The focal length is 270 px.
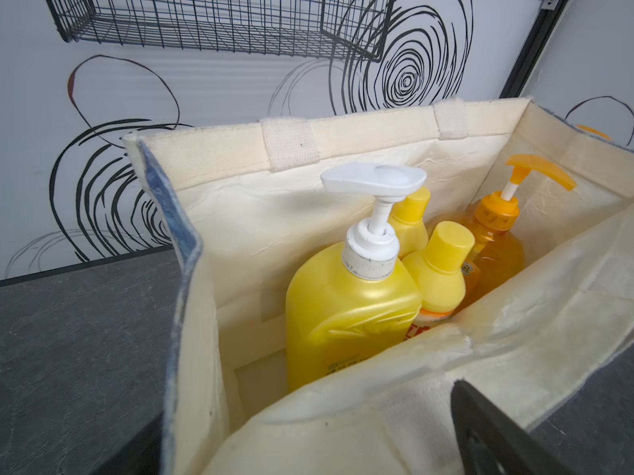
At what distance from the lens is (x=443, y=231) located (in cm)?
18.5

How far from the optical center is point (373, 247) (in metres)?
0.158

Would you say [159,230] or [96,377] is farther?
[159,230]

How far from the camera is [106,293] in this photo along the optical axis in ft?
1.340

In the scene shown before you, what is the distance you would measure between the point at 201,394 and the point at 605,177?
0.984 feet

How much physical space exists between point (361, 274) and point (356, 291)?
1.1 centimetres

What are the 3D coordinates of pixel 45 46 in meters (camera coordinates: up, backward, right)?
(0.205, -0.321, -0.309)

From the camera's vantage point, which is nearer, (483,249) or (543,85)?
(483,249)

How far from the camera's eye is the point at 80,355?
34.3cm

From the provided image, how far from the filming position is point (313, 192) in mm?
198

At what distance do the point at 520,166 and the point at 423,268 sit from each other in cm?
13.0

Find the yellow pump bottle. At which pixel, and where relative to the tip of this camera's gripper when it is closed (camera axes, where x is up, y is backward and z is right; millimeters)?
[341, 321], offset (1, -74, 11)

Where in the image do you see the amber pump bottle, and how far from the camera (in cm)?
(494, 246), 26.2 cm

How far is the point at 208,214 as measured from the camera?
0.169 m

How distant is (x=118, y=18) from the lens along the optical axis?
316 millimetres

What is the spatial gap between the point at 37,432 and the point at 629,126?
96.9cm

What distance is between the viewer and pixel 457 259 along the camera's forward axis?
0.182m

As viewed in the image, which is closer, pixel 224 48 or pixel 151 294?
pixel 224 48

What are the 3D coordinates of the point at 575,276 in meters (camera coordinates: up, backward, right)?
(-0.024, -0.170, 0.174)
